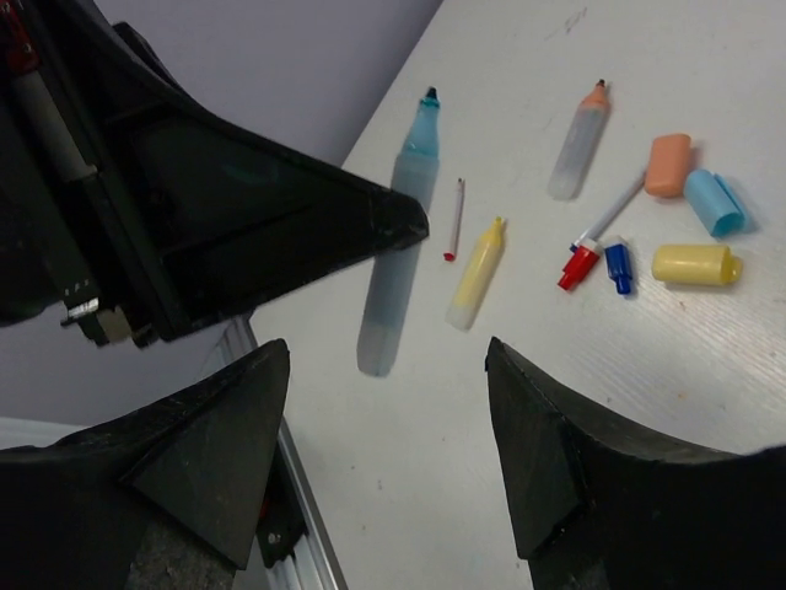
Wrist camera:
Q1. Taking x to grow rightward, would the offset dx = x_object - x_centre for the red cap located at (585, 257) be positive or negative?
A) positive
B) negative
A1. A) positive

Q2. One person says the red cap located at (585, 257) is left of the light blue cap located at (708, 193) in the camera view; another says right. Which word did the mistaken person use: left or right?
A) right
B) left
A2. A) right

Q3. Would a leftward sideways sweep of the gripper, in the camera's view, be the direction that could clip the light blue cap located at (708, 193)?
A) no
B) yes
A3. A) no

